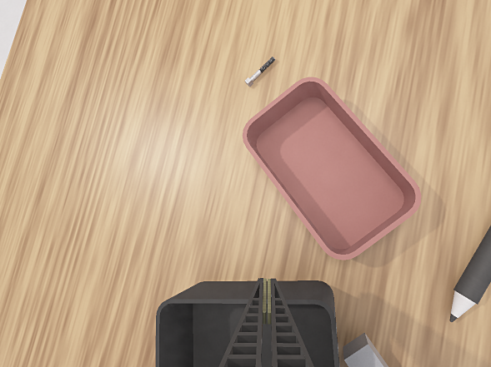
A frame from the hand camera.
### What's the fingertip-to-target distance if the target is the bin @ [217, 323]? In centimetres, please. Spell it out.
Twelve centimetres.

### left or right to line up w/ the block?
Right.

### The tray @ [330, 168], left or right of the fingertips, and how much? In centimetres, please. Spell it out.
Right by six centimetres.

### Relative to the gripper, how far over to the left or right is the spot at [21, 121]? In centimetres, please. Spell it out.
Left by twenty-nine centimetres.

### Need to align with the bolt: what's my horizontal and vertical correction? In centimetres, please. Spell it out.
Left by one centimetre / up by thirteen centimetres.

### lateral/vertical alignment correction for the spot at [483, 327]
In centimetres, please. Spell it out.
Right by sixteen centimetres / down by six centimetres.

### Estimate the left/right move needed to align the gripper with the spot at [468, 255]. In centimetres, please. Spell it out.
Right by sixteen centimetres.

